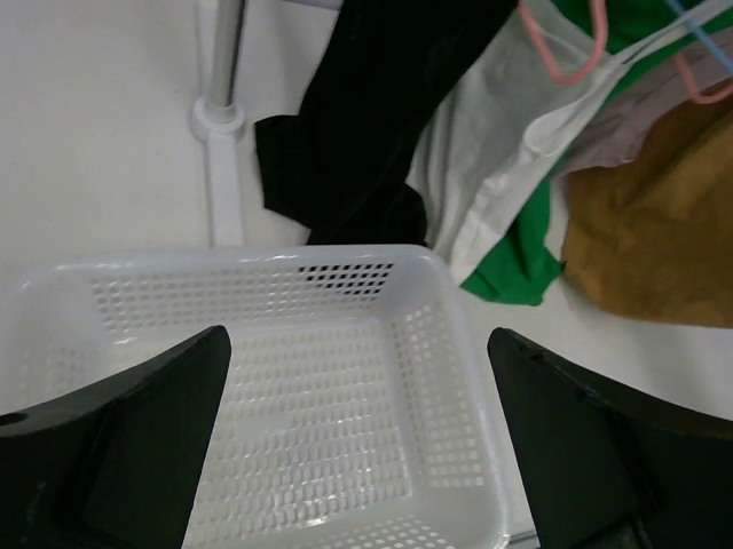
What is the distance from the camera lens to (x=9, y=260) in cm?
39.6

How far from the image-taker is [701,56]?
0.390m

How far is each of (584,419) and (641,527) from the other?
0.064ft

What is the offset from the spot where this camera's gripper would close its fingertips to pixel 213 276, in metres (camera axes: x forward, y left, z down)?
(0.208, 0.122, -0.021)

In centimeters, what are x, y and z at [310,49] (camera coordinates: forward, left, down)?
(60.3, 7.8, -31.2)

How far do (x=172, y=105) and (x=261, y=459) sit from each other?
0.396 meters

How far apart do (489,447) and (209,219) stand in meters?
0.349

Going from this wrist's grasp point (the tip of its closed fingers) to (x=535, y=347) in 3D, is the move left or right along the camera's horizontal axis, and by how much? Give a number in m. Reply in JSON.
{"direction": "right", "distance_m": 0.047}

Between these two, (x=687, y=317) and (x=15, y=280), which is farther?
(x=687, y=317)

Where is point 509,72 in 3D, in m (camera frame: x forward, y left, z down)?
(0.417, -0.132, -0.194)

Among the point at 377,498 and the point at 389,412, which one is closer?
the point at 377,498

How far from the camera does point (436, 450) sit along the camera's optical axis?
40.8cm

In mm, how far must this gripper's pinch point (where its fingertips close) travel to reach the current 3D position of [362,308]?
317

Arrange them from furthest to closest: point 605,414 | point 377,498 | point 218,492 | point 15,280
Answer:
point 377,498
point 218,492
point 15,280
point 605,414

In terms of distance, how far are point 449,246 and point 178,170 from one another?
305 millimetres

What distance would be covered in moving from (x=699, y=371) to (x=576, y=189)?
1.007 ft

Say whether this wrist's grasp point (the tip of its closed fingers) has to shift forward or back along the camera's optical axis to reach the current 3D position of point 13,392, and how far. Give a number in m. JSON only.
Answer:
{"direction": "forward", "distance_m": 0.133}

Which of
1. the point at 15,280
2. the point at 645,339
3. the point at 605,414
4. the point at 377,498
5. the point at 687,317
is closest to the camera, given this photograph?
the point at 605,414

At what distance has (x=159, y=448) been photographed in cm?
9.7

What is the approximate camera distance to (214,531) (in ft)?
1.206

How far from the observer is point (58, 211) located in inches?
16.72

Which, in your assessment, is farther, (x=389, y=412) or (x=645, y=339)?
(x=645, y=339)

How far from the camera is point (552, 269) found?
58.8 cm

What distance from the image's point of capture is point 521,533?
17.92 inches

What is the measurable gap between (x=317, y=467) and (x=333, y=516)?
44mm

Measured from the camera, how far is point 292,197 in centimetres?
49.2

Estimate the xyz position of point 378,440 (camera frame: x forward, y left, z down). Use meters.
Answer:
(0.438, -0.010, 0.160)
